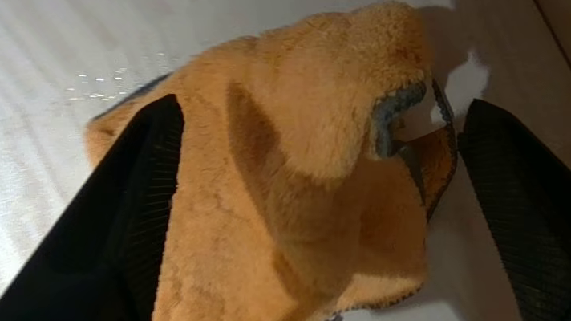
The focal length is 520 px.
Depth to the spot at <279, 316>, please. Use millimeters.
183 millimeters
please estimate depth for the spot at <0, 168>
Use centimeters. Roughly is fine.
23 centimeters
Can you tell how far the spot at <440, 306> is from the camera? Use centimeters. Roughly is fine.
23 centimeters
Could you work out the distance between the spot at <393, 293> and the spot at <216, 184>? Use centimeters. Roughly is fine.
9 centimeters
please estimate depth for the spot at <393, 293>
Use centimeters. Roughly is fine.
20 centimeters
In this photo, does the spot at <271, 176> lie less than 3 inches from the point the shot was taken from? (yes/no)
no
